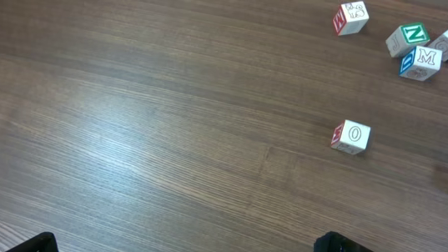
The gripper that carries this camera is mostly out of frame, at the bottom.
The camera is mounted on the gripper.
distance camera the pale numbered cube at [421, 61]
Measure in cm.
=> 34.2
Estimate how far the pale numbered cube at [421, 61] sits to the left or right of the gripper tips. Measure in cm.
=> 29.4 to the right
